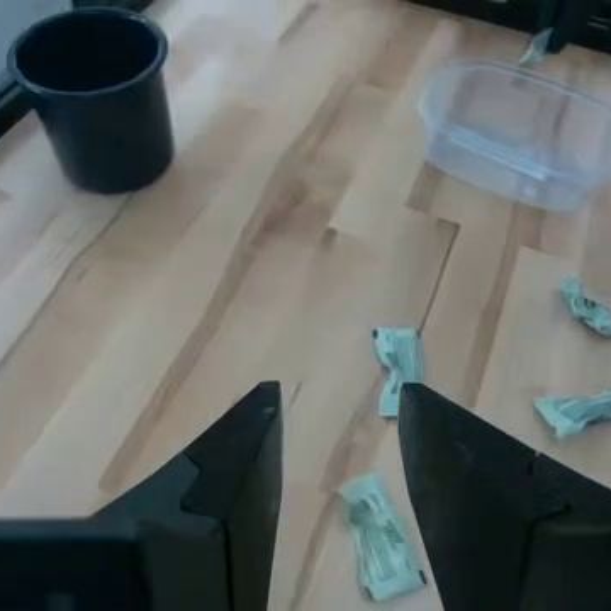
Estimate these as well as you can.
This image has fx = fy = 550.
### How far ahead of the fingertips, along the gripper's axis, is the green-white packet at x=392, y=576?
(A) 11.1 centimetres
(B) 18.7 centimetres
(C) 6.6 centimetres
(A)

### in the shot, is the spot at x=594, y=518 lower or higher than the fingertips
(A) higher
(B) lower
(B)

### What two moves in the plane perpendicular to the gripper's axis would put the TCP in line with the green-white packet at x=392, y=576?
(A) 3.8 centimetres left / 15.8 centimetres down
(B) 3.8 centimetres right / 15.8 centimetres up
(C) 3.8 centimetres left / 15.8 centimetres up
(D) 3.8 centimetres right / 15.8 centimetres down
(D)

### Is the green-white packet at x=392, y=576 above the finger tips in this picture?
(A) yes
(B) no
(B)

